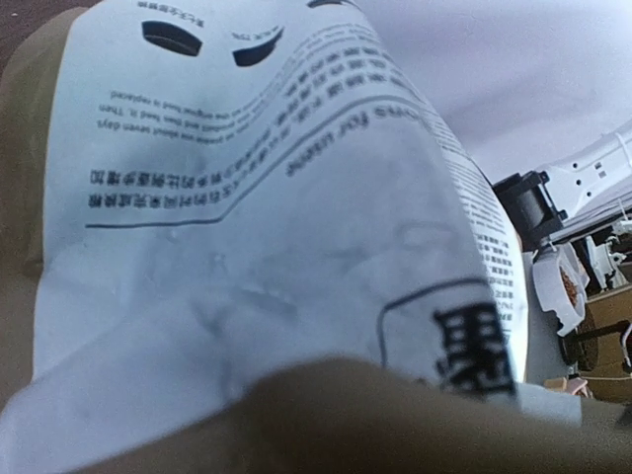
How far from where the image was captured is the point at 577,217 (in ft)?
1.728

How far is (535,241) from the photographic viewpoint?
31.8 cm

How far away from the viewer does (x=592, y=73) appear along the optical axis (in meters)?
0.359

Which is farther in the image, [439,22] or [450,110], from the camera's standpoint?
[450,110]

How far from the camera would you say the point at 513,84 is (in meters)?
0.418

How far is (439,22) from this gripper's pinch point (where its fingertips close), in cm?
52.3

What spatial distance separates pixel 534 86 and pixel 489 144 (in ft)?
0.457

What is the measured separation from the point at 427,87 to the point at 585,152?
0.897 ft

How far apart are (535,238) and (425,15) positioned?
1.172 ft

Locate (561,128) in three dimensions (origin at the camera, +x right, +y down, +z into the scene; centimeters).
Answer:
(41.0, -20.5, 45.2)

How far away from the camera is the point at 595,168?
0.264 metres

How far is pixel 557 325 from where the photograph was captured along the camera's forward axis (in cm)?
51.6

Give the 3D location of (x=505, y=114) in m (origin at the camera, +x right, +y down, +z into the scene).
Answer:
(0.297, -0.219, 0.464)

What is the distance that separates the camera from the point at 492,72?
414mm

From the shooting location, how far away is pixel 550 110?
43.2 centimetres

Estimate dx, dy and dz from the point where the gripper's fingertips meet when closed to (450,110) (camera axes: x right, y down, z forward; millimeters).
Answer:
(204, -276, 392)

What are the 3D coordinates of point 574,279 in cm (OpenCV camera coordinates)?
(53.0, 7.0, 56.8)

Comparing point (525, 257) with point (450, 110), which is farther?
point (525, 257)

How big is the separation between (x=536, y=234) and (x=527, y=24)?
313mm

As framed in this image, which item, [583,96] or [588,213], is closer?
[583,96]

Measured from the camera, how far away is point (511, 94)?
0.432 meters

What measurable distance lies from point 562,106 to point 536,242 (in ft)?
0.966

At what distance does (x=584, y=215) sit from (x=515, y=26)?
1.247 feet
